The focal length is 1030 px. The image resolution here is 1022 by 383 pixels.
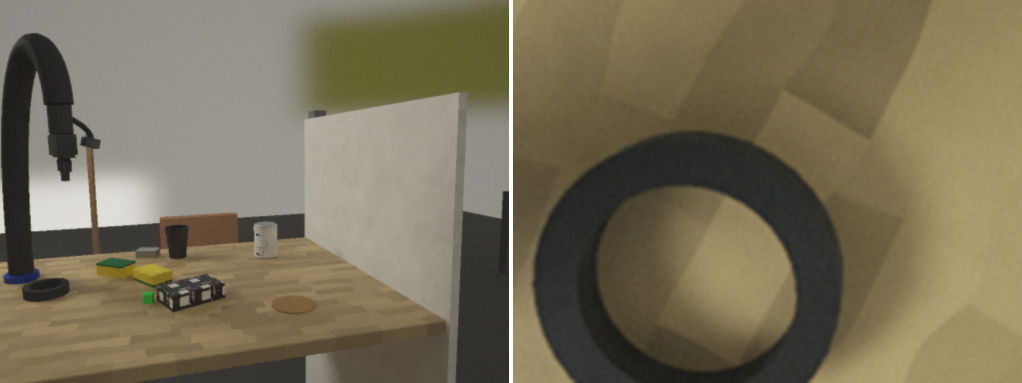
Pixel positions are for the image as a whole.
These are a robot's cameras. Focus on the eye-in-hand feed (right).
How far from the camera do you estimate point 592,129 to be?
381 mm

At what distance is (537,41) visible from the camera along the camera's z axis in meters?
0.377

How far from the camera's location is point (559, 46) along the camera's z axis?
1.234ft

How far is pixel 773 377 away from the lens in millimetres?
365

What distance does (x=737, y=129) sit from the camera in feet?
1.226

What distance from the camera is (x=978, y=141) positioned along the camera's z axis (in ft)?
1.192

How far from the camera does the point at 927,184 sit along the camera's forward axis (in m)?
0.369

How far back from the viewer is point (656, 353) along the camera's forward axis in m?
0.395
